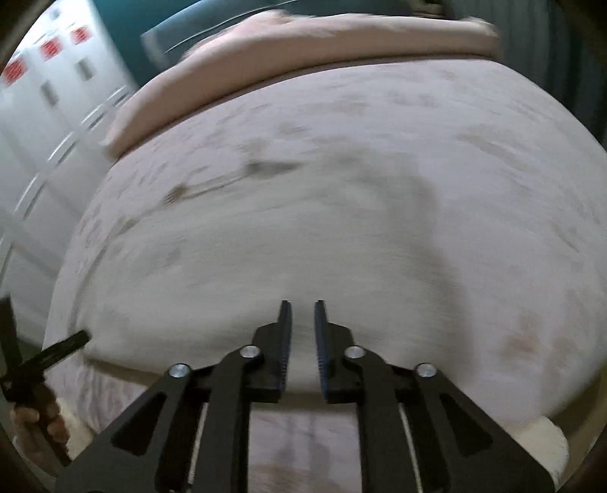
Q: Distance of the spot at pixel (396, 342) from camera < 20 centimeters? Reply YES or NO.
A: YES
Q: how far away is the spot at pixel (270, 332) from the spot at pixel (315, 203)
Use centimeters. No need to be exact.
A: Approximately 15 centimeters.
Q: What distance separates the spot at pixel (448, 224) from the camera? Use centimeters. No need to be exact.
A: Estimated at 19 centimeters.
